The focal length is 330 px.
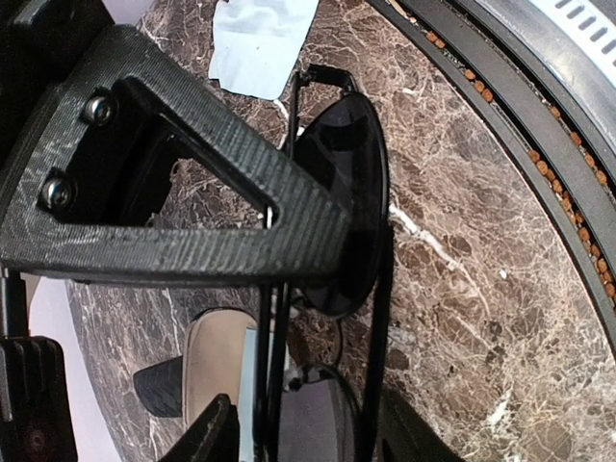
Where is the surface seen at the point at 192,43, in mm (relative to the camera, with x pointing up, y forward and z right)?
(228, 340, -130)

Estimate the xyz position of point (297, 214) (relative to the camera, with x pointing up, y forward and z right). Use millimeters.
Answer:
(4, 67, 0)

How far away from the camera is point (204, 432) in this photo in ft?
0.211

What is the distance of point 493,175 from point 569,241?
61mm

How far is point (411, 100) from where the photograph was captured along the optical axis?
0.201 m

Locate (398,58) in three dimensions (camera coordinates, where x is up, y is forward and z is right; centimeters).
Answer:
(12.3, 20.5, 7.0)

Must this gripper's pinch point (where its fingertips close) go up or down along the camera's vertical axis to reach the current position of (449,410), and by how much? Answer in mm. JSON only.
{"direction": "down", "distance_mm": 62}

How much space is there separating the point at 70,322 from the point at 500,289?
0.715 meters

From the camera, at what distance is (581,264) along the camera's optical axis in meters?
0.141

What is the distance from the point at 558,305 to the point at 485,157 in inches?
3.91

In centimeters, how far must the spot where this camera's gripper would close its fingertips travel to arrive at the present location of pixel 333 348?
14.1

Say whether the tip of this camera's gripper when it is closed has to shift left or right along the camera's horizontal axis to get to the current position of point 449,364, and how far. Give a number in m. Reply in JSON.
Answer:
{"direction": "right", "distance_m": 0.092}

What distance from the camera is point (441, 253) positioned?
190mm

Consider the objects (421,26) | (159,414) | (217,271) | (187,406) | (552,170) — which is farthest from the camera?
(159,414)

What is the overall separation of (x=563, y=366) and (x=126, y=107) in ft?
0.781

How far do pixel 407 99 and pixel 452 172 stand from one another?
59 millimetres

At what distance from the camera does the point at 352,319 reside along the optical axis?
22.1cm

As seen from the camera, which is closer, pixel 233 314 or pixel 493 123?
pixel 493 123

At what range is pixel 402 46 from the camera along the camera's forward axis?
20.3 cm

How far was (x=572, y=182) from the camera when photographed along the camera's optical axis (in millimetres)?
145

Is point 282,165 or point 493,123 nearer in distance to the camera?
point 282,165

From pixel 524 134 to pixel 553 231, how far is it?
0.202ft

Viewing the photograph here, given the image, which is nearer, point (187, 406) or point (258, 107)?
point (187, 406)

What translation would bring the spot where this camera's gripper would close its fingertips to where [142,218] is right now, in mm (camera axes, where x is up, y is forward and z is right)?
(58, 3, -52)

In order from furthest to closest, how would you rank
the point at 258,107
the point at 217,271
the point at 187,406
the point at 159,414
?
the point at 159,414
the point at 258,107
the point at 187,406
the point at 217,271

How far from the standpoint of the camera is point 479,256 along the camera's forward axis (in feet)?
0.579

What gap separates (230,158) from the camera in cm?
6.6
